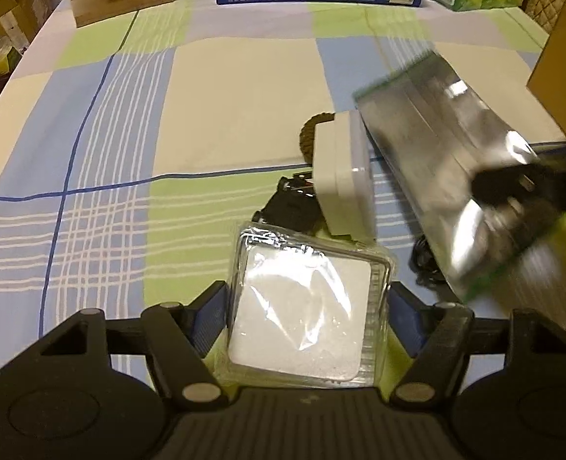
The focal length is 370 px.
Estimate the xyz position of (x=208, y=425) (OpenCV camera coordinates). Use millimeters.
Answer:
(-13, 33, 55)

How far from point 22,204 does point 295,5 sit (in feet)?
1.229

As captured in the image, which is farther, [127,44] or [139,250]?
[127,44]

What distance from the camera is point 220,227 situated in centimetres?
23.0

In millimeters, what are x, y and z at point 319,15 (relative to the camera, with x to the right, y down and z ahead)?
(40, -252, 378)

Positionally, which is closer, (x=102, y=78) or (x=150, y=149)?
(x=150, y=149)

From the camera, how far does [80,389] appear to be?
0.192 feet

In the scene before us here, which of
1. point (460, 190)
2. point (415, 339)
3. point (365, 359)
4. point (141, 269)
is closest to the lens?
point (415, 339)

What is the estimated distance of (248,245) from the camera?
15.2cm

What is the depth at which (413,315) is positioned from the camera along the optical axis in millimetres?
113

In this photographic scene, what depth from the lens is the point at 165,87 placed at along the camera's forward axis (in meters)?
0.298

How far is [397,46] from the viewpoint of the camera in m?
0.353

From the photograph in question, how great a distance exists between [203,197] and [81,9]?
0.330m

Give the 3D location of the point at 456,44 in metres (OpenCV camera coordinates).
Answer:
(0.211, -0.226, 0.370)

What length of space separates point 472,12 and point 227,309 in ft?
1.840

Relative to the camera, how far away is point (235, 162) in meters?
0.257

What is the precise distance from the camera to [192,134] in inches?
10.61

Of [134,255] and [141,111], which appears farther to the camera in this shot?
[141,111]

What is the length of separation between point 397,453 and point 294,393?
2.3 centimetres

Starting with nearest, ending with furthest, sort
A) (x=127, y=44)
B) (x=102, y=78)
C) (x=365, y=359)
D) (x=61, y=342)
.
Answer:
(x=61, y=342) < (x=365, y=359) < (x=102, y=78) < (x=127, y=44)

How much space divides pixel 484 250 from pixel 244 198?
0.153 m

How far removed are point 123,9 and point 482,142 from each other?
431 mm

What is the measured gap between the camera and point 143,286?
0.677 ft
